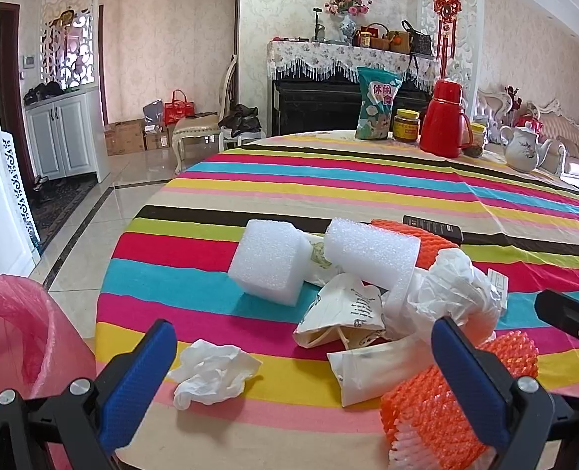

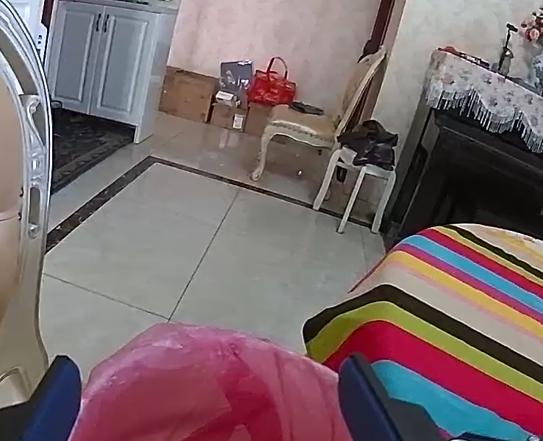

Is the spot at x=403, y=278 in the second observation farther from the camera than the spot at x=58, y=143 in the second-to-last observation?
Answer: No.
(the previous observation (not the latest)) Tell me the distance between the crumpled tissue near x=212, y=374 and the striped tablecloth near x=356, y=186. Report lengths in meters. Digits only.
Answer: 0.47
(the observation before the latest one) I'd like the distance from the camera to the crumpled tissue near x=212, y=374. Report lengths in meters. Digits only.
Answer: 0.20
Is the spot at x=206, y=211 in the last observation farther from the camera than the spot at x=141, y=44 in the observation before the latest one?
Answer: No.
